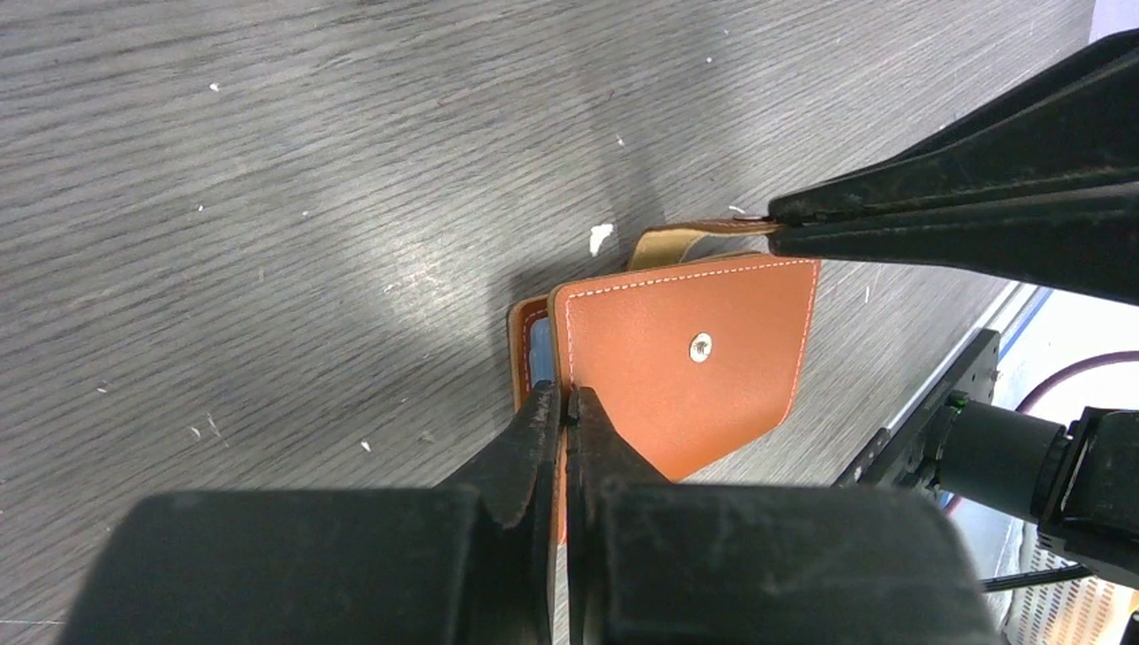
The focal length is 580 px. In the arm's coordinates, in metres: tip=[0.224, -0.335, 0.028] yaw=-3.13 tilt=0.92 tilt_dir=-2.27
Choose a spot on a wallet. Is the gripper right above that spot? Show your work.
Wallet: at (674, 335)
Spot straight below the gripper: (527, 382)
Error right in the image ≈ 0.036 m
Error up in the image ≈ 0.012 m
Image right, in the arm's axes = (cos(yaw), sin(yaw)) = (cos(-3.13), sin(-3.13)) = (-1.000, -0.012)
Image up, in the arm's axes = (-sin(yaw), cos(yaw)) = (0.012, -1.000)
Move = error right × image right + error up × image up = 0.036 × (-1.000, -0.012) + 0.012 × (0.012, -1.000) = (-0.036, -0.012) m
New position = tip + move = (0.224, -0.335) + (-0.036, -0.012) = (0.188, -0.347) m
Length of the move = √((-0.036)² + (-0.012)²) = 0.038 m
Lined up (within 0.02 m)? 0.038 ≥ 0.02, so no
